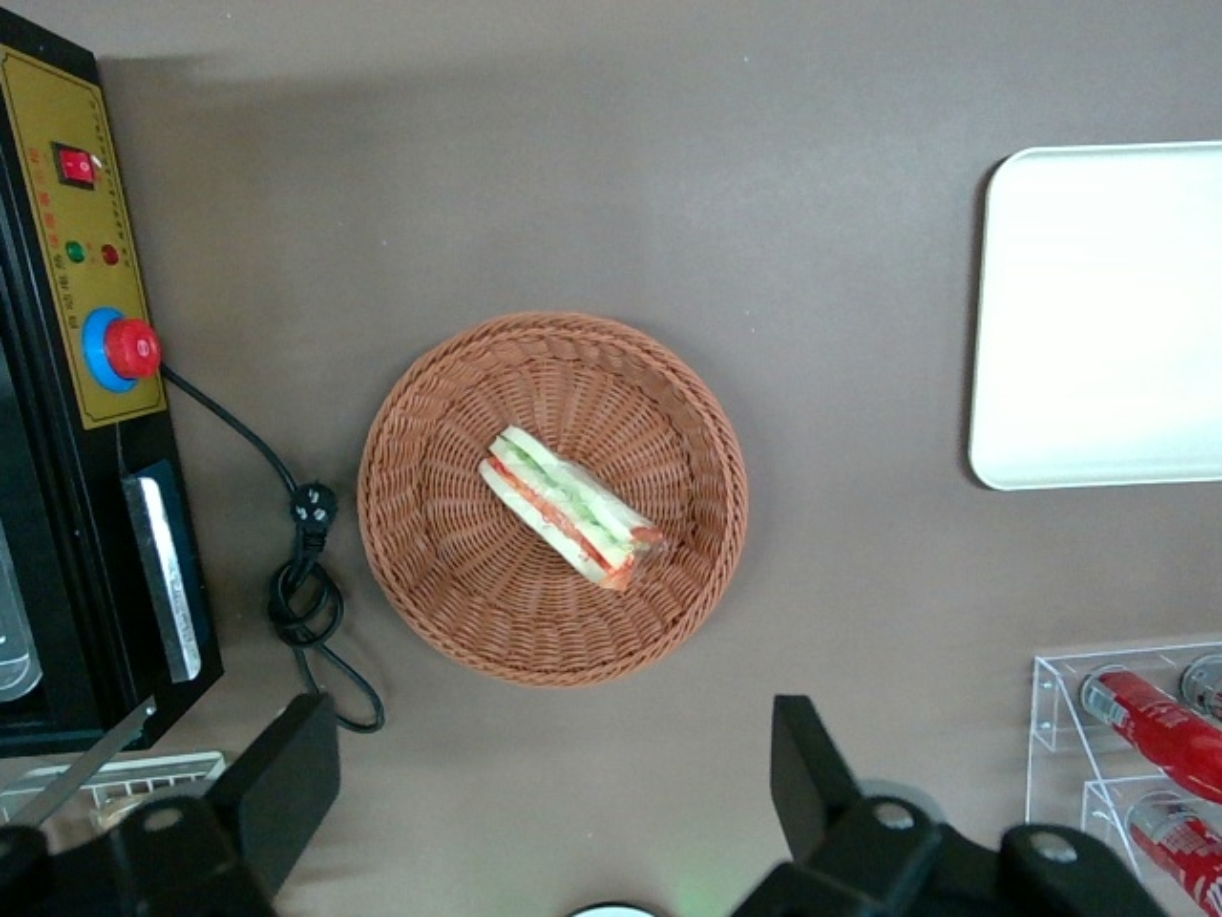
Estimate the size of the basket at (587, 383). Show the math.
Physical size ≈ 28.9 cm
Opposite edges: (359, 499), (745, 499)
Apparent size = 745 - 359 = 386 px
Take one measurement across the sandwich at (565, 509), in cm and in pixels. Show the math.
Physical size ≈ 5.7 cm
Opposite edges: (544, 537), (592, 475)
Apparent size = √((592 - 544)² + (537 - 475)²) = 78 px
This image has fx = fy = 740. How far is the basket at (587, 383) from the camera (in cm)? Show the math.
Depth = focal length · physical size / apparent size = 740 · 28.9 / 386 = 55.4 cm
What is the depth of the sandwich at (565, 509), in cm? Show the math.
Depth = focal length · physical size / apparent size = 740 · 5.7 / 78 = 54.1 cm
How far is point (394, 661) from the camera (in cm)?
64.3
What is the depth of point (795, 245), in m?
0.57
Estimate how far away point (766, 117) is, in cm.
55.1
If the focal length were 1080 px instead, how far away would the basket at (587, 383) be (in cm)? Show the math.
Depth = focal length · physical size / apparent size = 1080 · 28.9 / 386 = 80.9 cm
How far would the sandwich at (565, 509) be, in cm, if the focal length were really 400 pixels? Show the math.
Depth = focal length · physical size / apparent size = 400 · 5.7 / 78 = 29.2 cm
